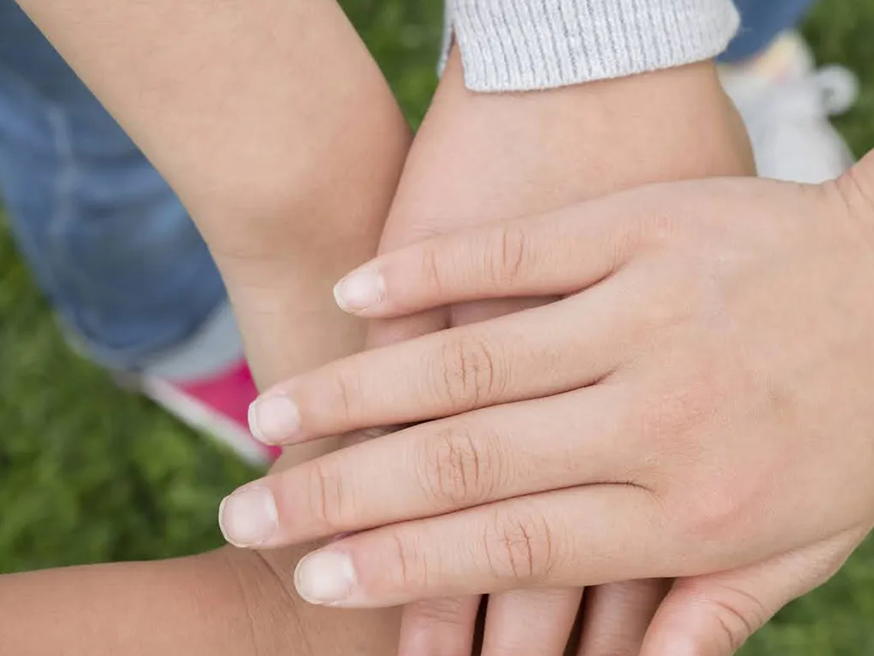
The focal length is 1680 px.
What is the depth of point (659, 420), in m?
0.461
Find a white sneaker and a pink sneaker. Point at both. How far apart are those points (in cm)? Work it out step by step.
White sneaker: at (791, 110), depth ≈ 71.4 cm
Pink sneaker: at (215, 408), depth ≈ 69.7 cm
Gap in the image plane ≈ 27.2 cm
Depth gap = 71.4 − 69.7 = 1.7 cm
Distance = √(gap in the image plane² + depth gap²) = √(27.2² + 1.7²) = 27.3 cm
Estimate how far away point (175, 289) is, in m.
0.632
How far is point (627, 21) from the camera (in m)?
0.476
